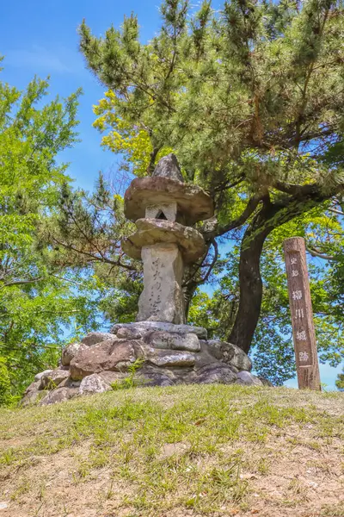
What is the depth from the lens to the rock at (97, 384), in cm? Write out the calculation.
Edge pixels: (78, 389), (111, 386)
True size across the line of sight: about 38.0 cm
Size in the image = sqrt((111 - 78)^2 + (389 - 386)^2) = 33 px
Focal length: about 480 px
Distance = focal length * true size / size in the image = 480 * 38.0 / 33 = 552.7 cm
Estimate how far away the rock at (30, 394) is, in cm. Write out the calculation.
Edge pixels: (39, 380), (25, 405)
True size across the line of sight: about 40.8 cm
Size in the image = sqrt((39 - 25)^2 + (405 - 380)^2) = 29 px
Distance = focal length * true size / size in the image = 480 * 40.8 / 29 = 675.3 cm
